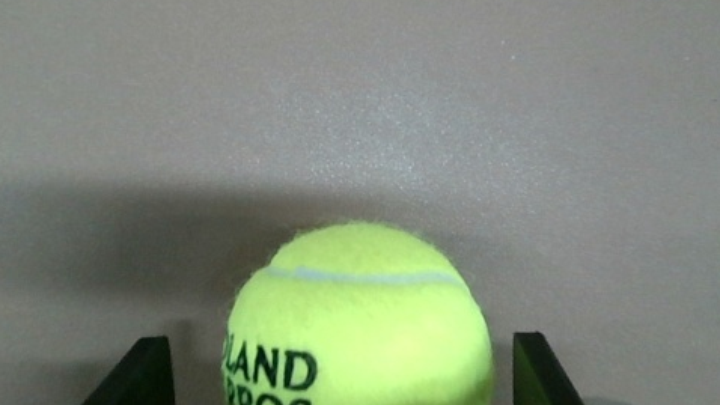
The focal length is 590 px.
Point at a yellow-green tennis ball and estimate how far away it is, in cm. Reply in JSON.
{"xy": [357, 363], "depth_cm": 11.7}
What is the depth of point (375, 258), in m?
0.13
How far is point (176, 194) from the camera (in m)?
0.18
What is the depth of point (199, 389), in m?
0.17
